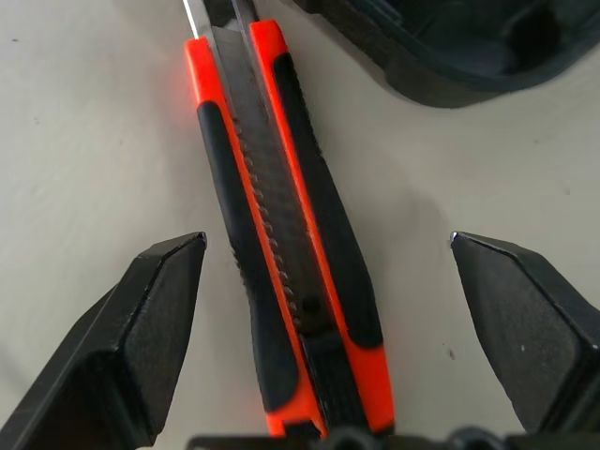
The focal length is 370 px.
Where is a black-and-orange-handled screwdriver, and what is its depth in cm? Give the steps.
Position in the image: (320, 355)
Edge pixels: (226, 229), (342, 203)
Apparent size = sqrt((342 - 226)^2 + (229 - 203)^2) = 119 px
Actual size: about 3.3 cm
Distance = focal length * actual size / apparent size = 370 * 3.3 / 119 = 10.3 cm
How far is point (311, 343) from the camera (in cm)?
10.0
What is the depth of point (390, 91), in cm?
11.1
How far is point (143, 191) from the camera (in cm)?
10.8
